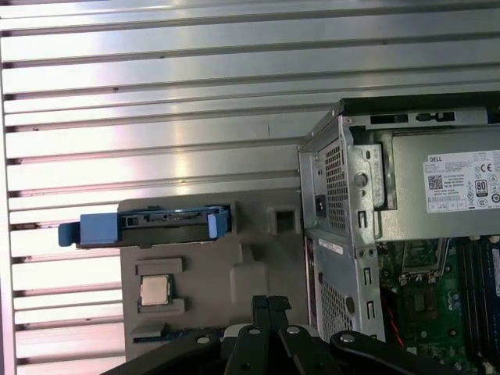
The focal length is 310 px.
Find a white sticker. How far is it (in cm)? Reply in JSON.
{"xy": [466, 182], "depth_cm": 22.4}
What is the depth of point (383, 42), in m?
0.39
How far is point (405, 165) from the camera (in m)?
0.22
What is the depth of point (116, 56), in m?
0.39
